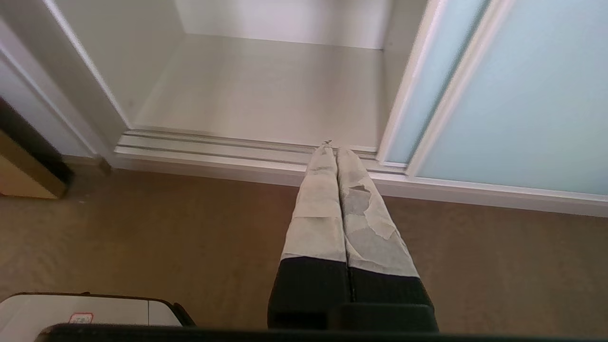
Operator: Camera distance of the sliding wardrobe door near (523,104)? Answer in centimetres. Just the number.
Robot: 56.4
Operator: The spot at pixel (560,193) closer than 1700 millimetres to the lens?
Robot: yes
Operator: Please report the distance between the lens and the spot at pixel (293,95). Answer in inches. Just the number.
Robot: 37.1
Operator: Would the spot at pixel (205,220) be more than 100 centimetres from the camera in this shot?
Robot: no
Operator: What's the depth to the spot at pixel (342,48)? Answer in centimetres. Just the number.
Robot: 106.2
